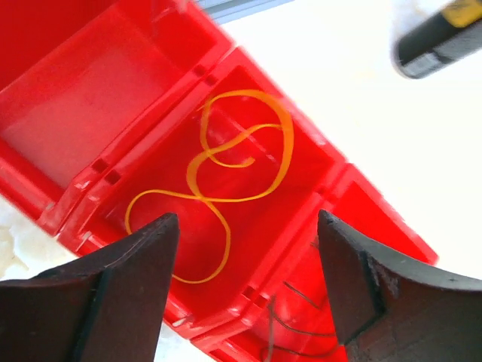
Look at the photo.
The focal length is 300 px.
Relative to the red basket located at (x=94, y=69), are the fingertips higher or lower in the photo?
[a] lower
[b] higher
[a]
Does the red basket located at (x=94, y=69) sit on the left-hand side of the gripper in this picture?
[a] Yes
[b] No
[a]
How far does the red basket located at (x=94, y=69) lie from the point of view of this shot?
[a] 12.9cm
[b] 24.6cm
[b]
